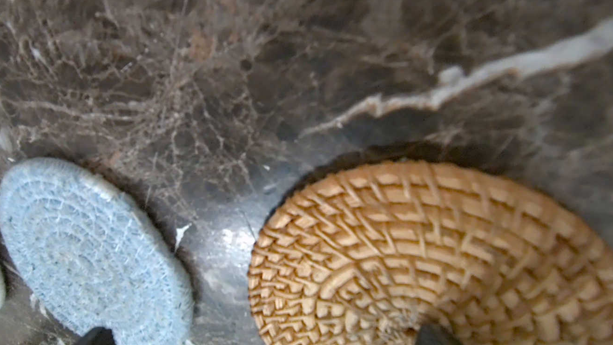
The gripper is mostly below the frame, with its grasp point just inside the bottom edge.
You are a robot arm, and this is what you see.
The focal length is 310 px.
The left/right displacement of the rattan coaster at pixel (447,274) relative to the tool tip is 4.9 centimeters right.
